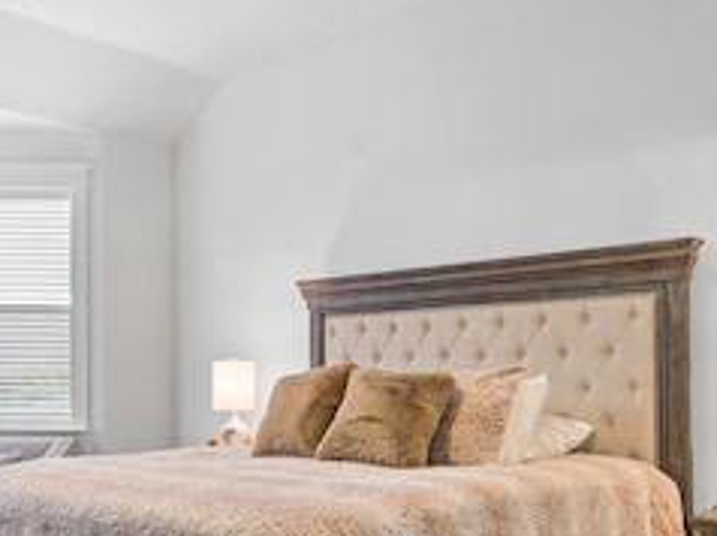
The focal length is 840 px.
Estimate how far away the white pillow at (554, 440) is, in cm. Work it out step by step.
Opposite edges: (530, 440), (593, 431)
Real size: about 26.1 cm
Size in the image = sqrt((593 - 530)^2 + (440 - 431)^2) = 64 px
Distance from the camera = focal length * real size / size in the image = 840 * 26.1 / 64 = 342.6 cm
